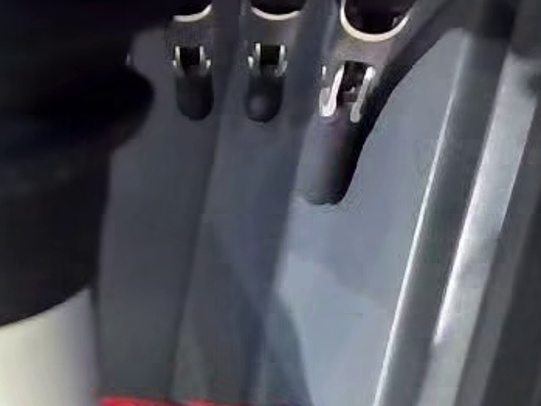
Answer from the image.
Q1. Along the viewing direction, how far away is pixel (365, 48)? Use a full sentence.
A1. Judging by eye, pixel (365, 48) is 113 mm from the camera.

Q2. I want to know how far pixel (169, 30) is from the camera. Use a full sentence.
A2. Pixel (169, 30) has a depth from the camera of 134 mm.

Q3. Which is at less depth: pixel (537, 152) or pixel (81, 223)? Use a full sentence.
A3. Between pixel (537, 152) and pixel (81, 223), the one that comes first in depth is pixel (81, 223).

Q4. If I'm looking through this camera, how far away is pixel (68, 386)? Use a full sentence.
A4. The photo places pixel (68, 386) at a depth of 70 mm.

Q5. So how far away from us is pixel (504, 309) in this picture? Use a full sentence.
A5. Seen from the camera, pixel (504, 309) lies at a depth of 114 mm.

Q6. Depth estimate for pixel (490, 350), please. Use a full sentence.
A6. The distance between the lens and pixel (490, 350) is 116 mm.

